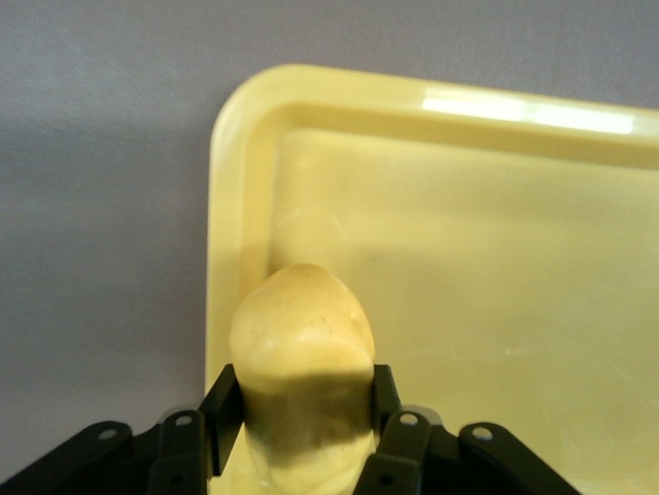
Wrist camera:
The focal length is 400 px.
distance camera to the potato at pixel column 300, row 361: 13.0cm
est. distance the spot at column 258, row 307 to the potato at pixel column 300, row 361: 2.4cm
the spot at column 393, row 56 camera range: 18.1cm
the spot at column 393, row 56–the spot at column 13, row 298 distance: 23.1cm
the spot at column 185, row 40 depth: 17.7cm
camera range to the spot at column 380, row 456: 9.4cm
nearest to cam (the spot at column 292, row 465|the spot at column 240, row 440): The spot at column 292, row 465
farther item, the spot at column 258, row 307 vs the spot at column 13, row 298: The spot at column 13, row 298
